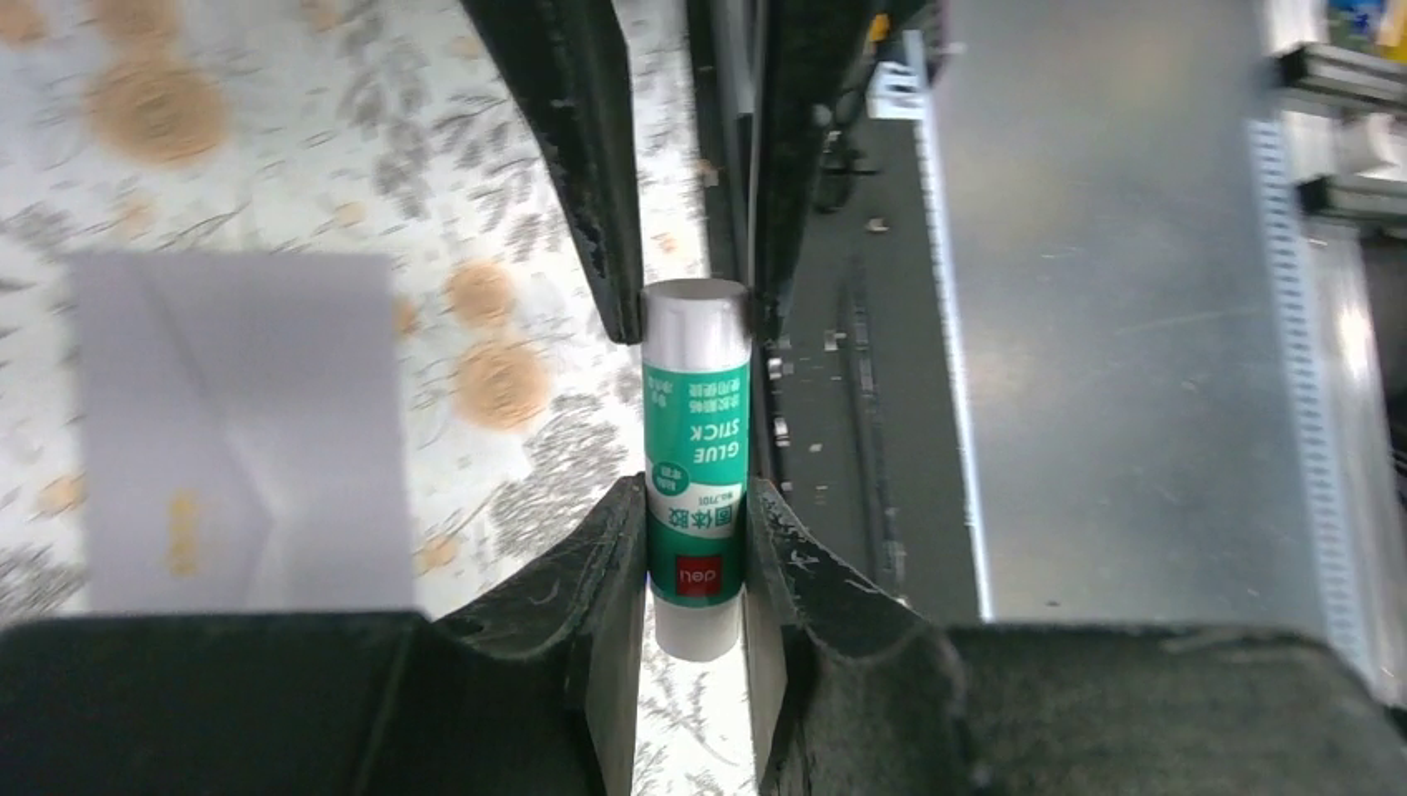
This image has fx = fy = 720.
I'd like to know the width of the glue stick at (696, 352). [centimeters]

Something like 1.8 centimeters.

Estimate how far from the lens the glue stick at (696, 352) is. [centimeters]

About 11.8 centimeters.

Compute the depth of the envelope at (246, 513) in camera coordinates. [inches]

About 11.1 inches from the camera.

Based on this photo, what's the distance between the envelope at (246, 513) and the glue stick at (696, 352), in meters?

Around 0.249 meters.

